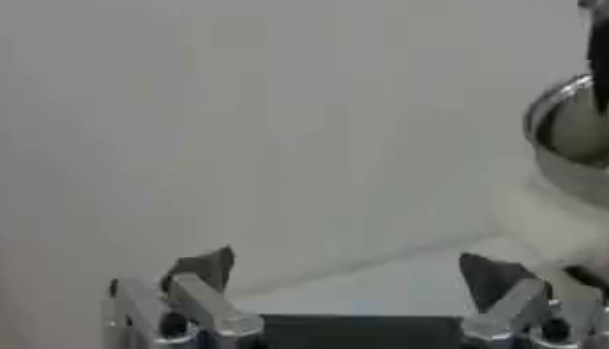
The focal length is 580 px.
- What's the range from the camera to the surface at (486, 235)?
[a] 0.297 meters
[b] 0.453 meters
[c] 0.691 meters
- c
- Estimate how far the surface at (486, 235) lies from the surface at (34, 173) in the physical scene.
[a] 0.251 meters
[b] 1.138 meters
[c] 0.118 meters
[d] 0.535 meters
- d
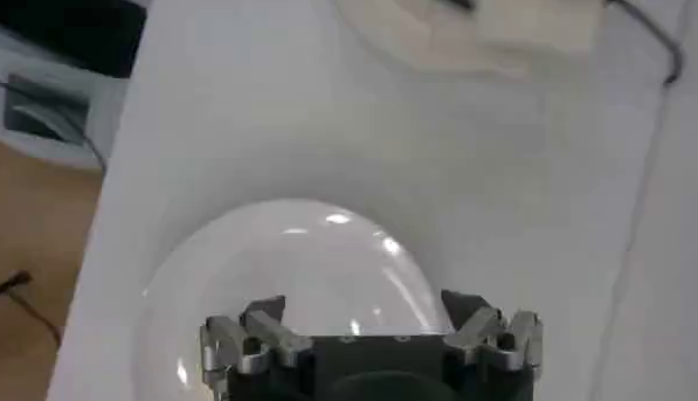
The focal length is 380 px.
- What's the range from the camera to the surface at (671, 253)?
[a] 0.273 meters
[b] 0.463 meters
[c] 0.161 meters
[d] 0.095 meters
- b
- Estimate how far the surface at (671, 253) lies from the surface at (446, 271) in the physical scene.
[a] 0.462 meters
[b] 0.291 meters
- b
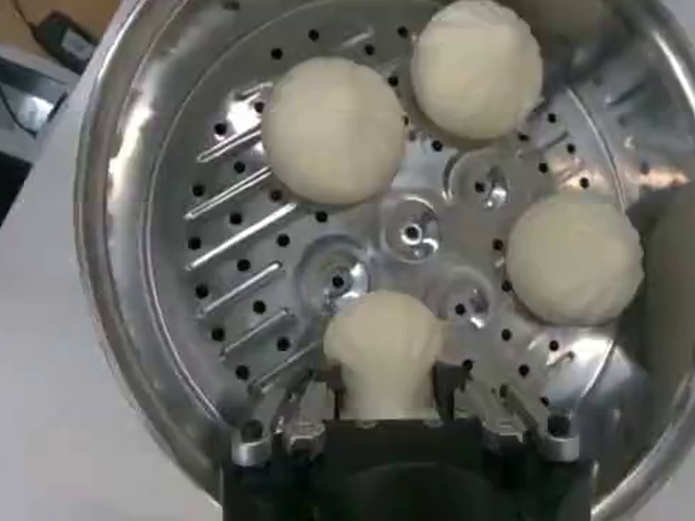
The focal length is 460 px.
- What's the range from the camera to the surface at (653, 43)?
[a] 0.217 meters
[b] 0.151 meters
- a
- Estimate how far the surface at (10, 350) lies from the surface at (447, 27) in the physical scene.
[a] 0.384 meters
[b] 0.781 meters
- a
